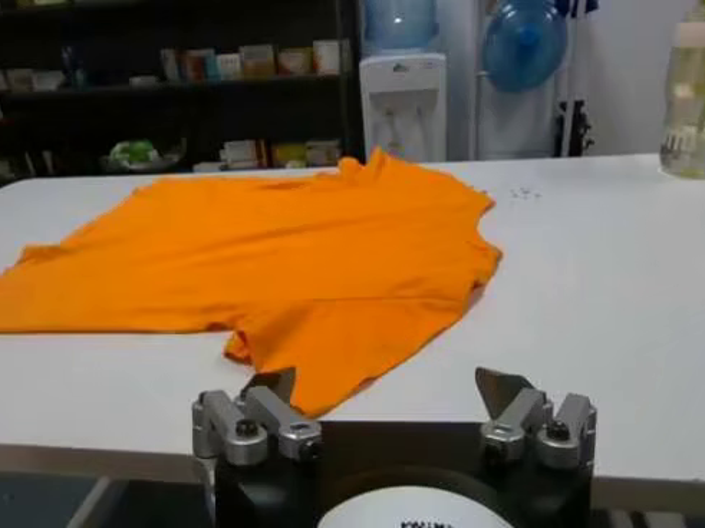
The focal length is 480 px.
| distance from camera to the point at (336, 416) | 305 mm. |
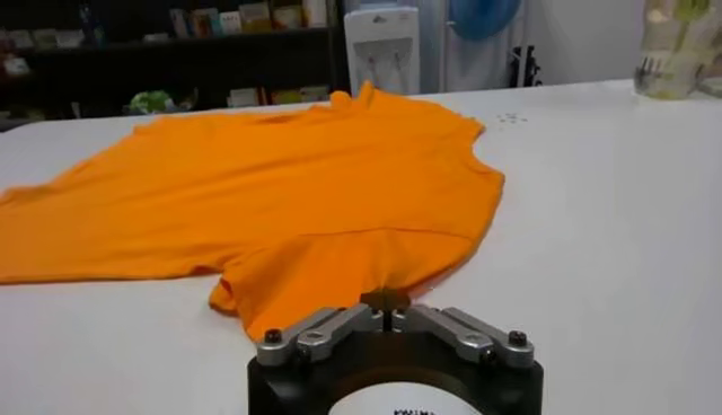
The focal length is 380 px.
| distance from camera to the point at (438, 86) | 1858 mm. |
